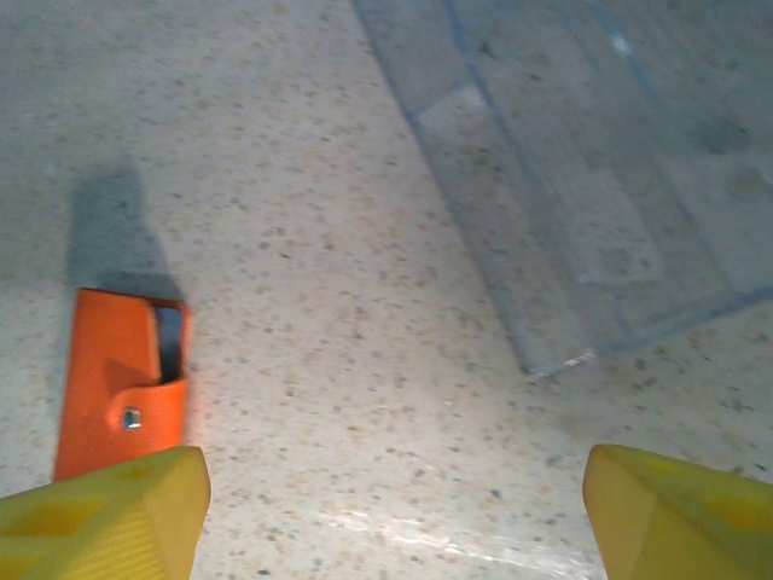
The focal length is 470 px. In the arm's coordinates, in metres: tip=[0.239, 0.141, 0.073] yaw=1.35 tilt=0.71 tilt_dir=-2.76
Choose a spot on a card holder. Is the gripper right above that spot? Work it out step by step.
Card holder: pixel (116, 388)
Going straight down, the gripper lands at: (484, 421)
Error right in the image ≈ -0.158 m
Error up in the image ≈ 0.007 m
Image right, in the arm's axes = (cos(yaw), sin(yaw)) = (cos(1.35), sin(1.35)) = (0.219, 0.976)
Image up, in the arm's axes = (-sin(yaw), cos(yaw)) = (-0.976, 0.219)
Move = error right × image right + error up × image up = -0.158 × (0.219, 0.976) + 0.007 × (-0.976, 0.219) = (-0.041, -0.153) m
Target = tip + move = (0.239, 0.141) + (-0.041, -0.153) = (0.198, -0.012) m
Length of the move = √((-0.041)² + (-0.153)²) = 0.158 m
Lined up (within 0.02 m)? 0.158 ≥ 0.02, so no
